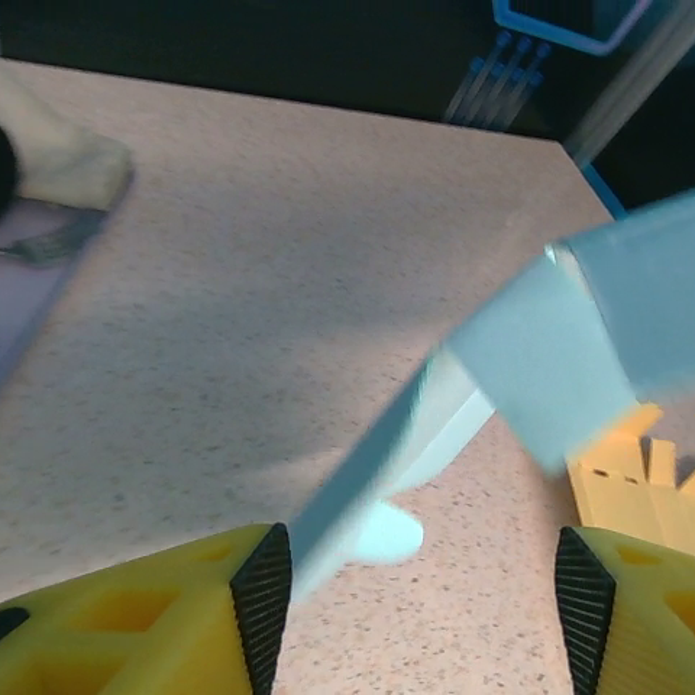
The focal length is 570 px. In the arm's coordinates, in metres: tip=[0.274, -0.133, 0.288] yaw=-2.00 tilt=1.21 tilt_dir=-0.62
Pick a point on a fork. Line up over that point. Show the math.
Fork: at (47, 249)
Spot straight below the gripper: below the picture
Error right in the picture ≈ -0.160 m
Error up in the picture ≈ 0.261 m
Picture right, in the arm's axes = (cos(yaw), sin(yaw)) = (cos(-2.00), sin(-2.00)) = (-0.416, -0.909)
Picture up, in the arm's axes = (-sin(yaw), cos(yaw)) = (0.909, -0.416)
Move = error right × picture right + error up × picture up = -0.160 × (-0.416, -0.909) + 0.261 × (0.909, -0.416) = (0.304, 0.037) m
Target = tip + move = (0.274, -0.133) + (0.304, 0.037) = (0.578, -0.096) m
Distance to move = √(0.304² + 0.037²) = 0.306 m
Lined up to begin with (within 0.02 m)? 0.306 ≥ 0.02, so no
